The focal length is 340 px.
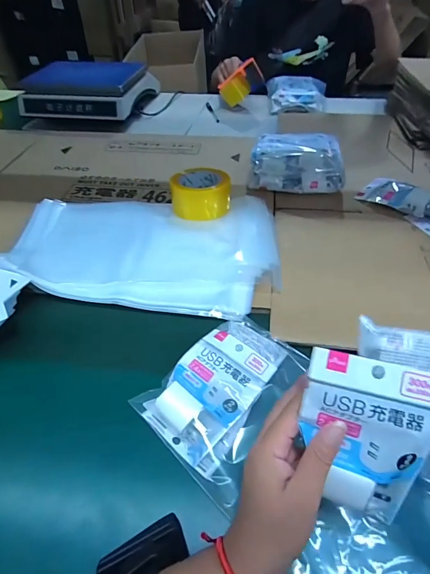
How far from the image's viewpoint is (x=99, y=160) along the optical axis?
796 millimetres

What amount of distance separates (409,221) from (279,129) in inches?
18.87

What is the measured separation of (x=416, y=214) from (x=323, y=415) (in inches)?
20.33

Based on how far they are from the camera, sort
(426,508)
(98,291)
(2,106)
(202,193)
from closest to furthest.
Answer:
1. (426,508)
2. (98,291)
3. (202,193)
4. (2,106)

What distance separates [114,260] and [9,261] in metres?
0.15

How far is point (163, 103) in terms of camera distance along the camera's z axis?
41.62 inches

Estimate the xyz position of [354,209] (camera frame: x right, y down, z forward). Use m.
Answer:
(0.273, -0.152, 0.657)

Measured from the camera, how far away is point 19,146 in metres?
0.87

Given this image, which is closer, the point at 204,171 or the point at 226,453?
the point at 226,453

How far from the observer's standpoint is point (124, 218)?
0.61m

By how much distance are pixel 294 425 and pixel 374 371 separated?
0.08 meters

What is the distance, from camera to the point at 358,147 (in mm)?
842

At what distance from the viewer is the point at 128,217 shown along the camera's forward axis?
61.4cm

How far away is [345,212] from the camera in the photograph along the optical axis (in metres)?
0.65

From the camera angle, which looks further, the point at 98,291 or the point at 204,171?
the point at 204,171

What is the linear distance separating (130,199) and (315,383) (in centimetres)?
55.3

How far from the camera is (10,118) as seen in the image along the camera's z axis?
105.2 cm

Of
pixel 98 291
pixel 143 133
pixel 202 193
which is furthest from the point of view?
pixel 143 133

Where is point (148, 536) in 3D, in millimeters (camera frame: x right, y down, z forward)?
(-56, 210, 283)

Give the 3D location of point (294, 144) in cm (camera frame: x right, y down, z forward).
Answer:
(16.1, -28.7, 67.6)

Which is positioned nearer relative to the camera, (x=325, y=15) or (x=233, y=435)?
(x=233, y=435)

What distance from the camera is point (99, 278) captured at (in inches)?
19.90

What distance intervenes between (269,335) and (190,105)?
88.5 centimetres
